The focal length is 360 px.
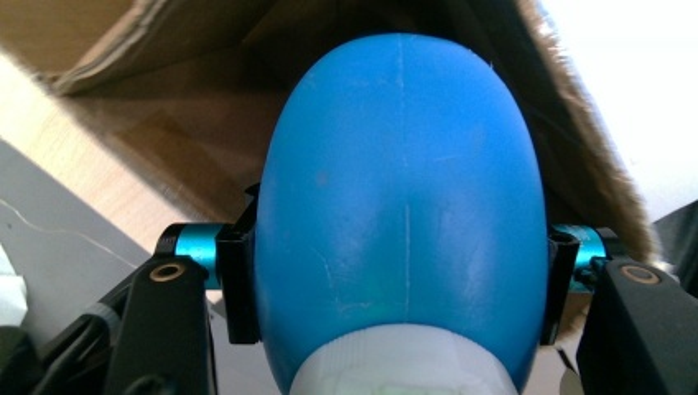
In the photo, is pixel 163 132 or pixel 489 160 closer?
pixel 489 160

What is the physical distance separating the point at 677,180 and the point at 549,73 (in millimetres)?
270

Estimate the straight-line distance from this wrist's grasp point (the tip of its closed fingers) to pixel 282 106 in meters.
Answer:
0.133

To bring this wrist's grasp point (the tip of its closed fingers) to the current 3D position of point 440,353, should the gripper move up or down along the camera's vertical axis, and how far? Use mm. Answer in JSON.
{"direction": "down", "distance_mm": 17}

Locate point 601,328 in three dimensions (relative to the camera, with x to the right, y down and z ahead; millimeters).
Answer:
(49, 25, 69)

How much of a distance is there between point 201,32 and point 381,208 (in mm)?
111

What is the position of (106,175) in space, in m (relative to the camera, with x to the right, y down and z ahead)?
(-0.200, -0.018, 0.292)

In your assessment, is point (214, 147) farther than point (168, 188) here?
Yes

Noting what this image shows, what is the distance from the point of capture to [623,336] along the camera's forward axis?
6.0cm

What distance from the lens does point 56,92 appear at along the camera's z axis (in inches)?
3.30

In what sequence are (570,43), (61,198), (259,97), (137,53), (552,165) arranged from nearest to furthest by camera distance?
(137,53) < (552,165) < (259,97) < (570,43) < (61,198)

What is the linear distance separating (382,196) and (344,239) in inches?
0.41

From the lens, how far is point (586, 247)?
0.273ft

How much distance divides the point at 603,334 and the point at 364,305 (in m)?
0.047

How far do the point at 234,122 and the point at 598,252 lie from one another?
135mm

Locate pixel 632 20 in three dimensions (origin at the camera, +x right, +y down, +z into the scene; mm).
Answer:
(175, -109, 219)

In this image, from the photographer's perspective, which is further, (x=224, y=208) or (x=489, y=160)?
(x=224, y=208)

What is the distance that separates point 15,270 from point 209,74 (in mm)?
1294

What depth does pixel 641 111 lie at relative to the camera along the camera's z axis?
243 mm

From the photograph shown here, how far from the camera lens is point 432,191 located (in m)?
0.066

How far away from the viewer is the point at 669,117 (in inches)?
9.61

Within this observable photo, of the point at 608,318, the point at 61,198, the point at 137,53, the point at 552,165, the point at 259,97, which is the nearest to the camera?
the point at 608,318

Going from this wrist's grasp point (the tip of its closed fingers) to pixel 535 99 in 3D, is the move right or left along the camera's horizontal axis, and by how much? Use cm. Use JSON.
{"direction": "right", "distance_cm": 4.3}

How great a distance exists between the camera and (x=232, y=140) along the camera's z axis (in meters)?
0.141

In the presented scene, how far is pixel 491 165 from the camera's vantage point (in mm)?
68

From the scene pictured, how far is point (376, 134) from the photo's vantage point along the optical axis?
6.8 cm

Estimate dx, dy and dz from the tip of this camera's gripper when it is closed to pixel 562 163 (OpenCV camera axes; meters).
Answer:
(0.059, -0.018, 0.001)
